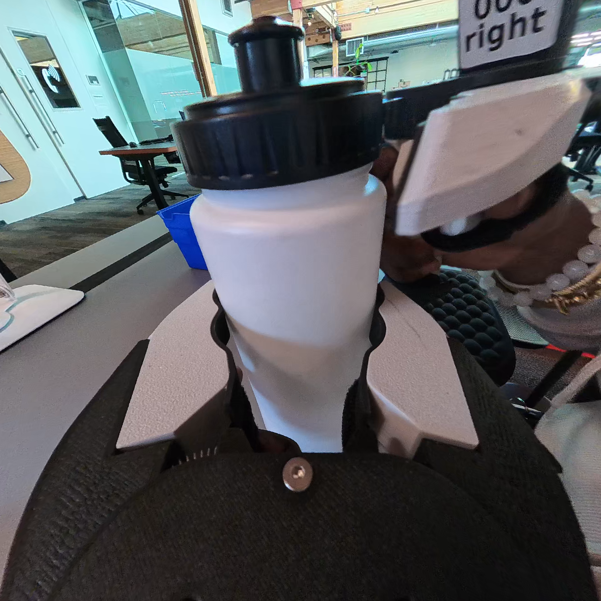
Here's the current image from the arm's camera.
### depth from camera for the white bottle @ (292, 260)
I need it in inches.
About 2.9 in.

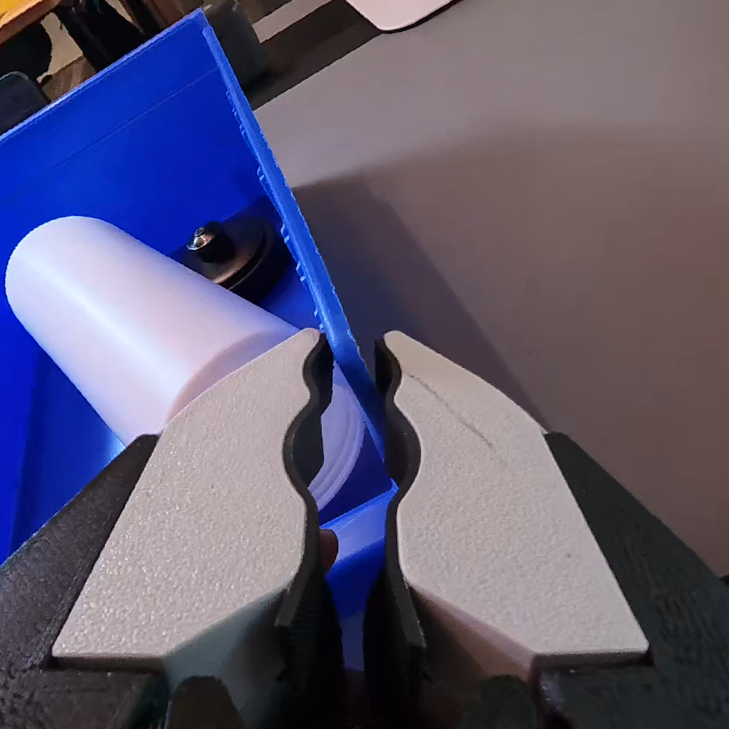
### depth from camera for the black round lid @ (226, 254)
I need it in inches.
About 11.9 in.

